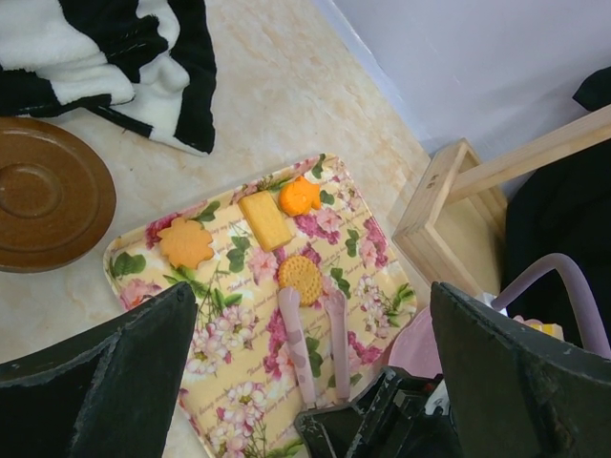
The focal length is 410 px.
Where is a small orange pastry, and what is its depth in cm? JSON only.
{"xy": [299, 196], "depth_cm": 41.9}
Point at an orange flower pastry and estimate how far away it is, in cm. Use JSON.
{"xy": [186, 239], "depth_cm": 33.1}
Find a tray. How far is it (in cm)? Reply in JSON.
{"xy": [240, 400], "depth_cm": 32.6}
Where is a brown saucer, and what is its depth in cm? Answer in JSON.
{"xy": [18, 188], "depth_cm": 27.5}
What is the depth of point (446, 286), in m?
0.13
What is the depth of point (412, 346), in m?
0.47
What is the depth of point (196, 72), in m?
0.39
